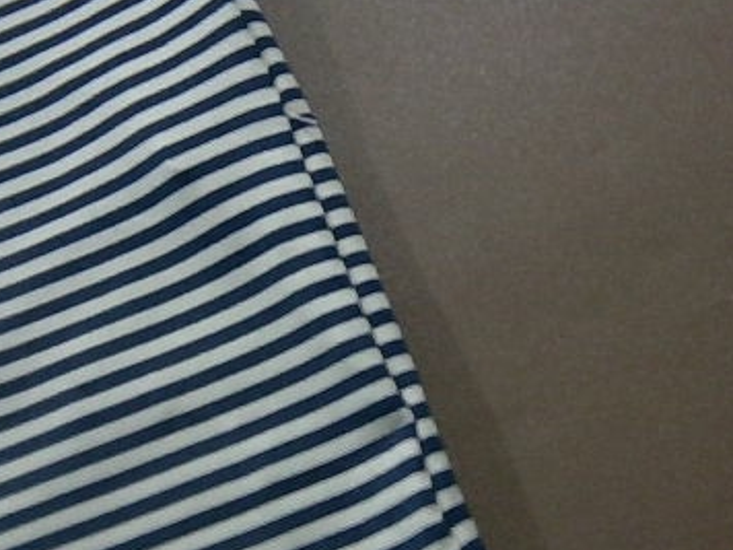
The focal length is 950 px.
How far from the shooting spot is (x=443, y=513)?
0.173 m

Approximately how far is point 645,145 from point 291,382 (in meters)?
0.084

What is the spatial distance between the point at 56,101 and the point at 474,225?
9.6 cm

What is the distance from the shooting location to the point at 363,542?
0.175 m

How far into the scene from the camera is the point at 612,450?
0.568 ft

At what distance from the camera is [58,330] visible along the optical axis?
198 millimetres

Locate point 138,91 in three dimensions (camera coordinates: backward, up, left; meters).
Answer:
(-0.206, 0.039, 0.048)

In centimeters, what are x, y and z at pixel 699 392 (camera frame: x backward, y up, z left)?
(-17.3, -2.2, -6.2)

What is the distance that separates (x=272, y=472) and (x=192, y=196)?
0.058m

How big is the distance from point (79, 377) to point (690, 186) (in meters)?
0.127

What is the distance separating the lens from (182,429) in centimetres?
18.7

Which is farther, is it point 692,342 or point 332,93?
point 332,93

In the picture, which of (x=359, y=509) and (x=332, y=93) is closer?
(x=359, y=509)

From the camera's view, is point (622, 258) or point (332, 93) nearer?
point (622, 258)

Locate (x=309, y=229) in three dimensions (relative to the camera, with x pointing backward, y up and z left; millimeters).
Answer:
(-187, 9, 11)

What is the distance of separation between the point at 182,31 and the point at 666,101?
10.3 cm

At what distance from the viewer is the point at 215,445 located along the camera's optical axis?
0.185 metres

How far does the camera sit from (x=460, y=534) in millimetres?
172

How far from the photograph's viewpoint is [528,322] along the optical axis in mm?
182

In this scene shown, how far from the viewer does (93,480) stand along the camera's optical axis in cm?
18.8

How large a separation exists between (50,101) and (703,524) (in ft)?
0.525
